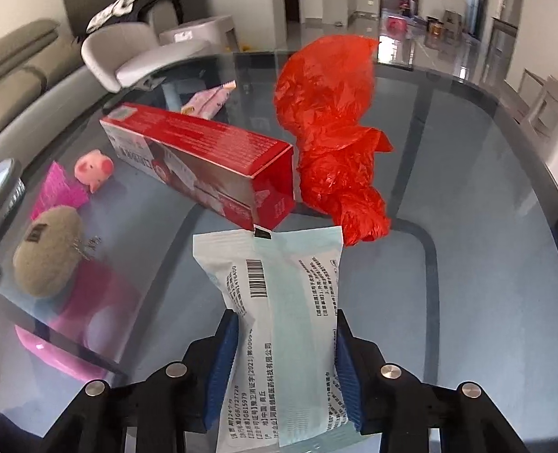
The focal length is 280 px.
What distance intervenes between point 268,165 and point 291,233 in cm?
3.7

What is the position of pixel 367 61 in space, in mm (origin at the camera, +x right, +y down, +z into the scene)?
(60, -116, 159)

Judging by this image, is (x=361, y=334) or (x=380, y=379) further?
(x=361, y=334)

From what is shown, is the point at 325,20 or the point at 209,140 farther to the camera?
the point at 325,20

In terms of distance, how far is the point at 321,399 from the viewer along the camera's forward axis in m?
0.089

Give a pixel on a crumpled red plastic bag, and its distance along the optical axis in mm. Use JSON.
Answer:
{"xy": [331, 129], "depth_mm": 162}

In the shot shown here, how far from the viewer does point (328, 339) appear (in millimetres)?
100

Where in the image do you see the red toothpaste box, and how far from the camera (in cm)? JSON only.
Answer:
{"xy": [210, 161], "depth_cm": 14.6}

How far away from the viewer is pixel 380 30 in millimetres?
2992

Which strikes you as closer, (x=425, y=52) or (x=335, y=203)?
(x=335, y=203)

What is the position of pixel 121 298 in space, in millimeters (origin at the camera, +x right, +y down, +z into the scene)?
(-107, 46, 160)

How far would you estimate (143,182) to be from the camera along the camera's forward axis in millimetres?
229

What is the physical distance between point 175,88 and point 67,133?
0.611 m

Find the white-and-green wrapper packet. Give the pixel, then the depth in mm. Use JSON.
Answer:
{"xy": [281, 308], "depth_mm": 106}

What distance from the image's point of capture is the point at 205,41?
715 millimetres

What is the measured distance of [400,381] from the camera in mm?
65

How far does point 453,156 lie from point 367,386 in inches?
10.78

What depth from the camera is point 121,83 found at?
0.657m

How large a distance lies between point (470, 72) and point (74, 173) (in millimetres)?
3429

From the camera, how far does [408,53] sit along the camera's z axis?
2.292 metres
